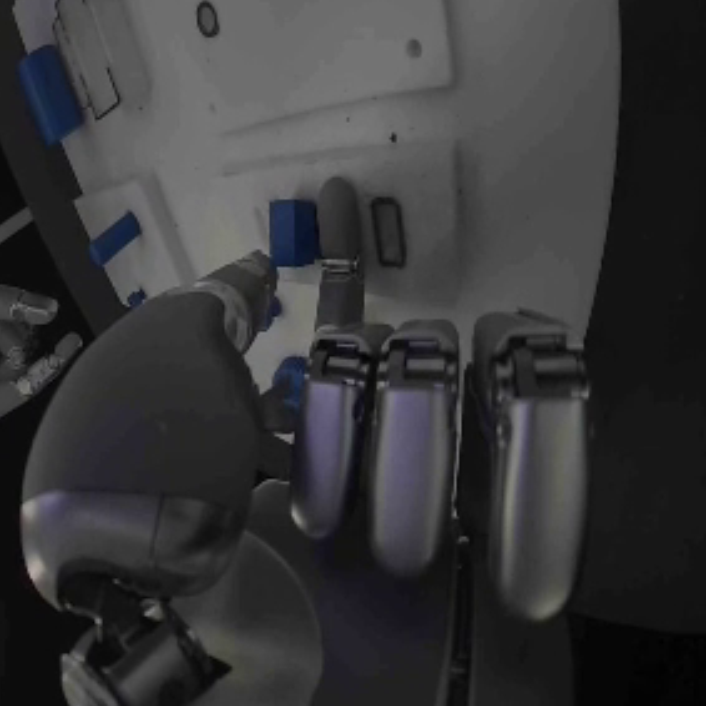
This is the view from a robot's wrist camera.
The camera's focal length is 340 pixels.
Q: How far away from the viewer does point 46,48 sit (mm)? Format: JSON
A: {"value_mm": 133}
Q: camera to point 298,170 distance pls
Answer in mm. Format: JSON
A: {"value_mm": 127}
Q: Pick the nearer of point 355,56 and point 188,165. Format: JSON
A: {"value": "point 355,56"}
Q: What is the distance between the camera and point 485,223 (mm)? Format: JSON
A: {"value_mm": 115}
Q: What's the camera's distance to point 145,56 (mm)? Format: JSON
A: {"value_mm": 128}
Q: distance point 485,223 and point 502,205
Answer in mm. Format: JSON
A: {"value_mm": 9}
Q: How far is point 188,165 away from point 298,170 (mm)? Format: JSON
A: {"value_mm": 83}
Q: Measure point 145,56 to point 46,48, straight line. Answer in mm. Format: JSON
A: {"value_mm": 118}
